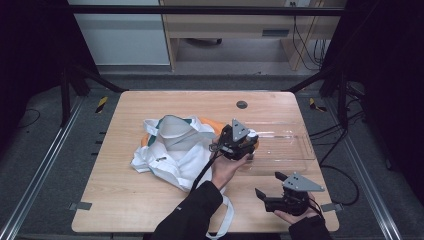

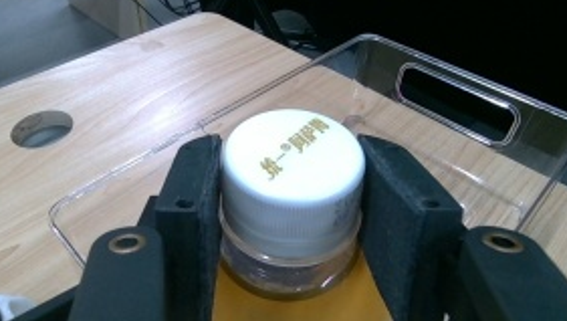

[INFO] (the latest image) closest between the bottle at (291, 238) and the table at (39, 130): the bottle
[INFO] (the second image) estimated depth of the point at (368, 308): 0.091 m
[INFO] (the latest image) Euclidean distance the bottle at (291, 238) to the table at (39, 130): 0.339 m
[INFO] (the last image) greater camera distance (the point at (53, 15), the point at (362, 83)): the point at (53, 15)
